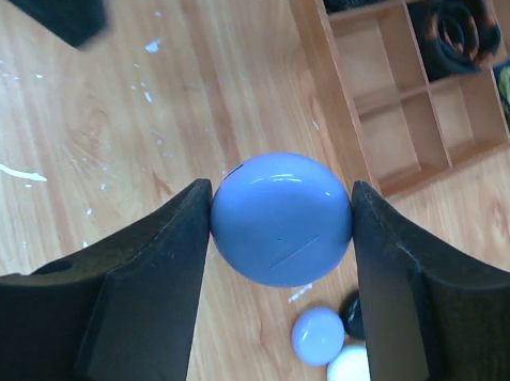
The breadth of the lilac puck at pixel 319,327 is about 0.05 m.
